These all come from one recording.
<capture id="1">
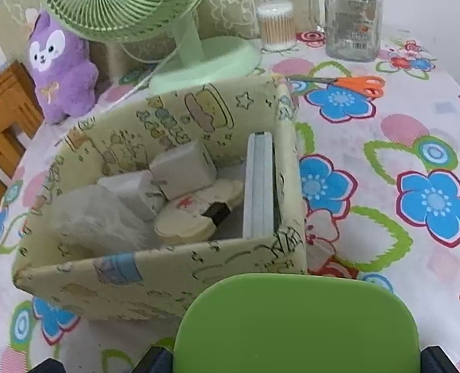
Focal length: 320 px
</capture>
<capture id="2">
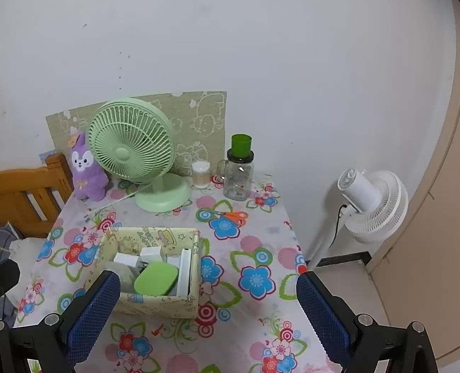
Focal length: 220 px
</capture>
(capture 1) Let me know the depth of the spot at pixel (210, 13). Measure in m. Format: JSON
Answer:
{"result_m": 0.501}
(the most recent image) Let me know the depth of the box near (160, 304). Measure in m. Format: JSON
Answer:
{"result_m": 0.298}
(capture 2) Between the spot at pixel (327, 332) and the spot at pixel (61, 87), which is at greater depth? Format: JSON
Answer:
{"result": "spot at pixel (61, 87)"}
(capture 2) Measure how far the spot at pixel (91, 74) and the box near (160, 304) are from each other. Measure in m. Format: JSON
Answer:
{"result_m": 0.620}
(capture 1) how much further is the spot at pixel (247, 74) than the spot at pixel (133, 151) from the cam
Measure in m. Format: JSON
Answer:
{"result_m": 0.143}
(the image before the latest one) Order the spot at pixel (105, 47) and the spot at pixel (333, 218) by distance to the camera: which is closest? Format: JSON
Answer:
{"result": "spot at pixel (333, 218)"}
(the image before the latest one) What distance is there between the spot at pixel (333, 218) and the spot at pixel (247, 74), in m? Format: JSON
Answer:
{"result_m": 0.270}
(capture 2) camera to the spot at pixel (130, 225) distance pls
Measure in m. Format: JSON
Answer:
{"result_m": 0.534}
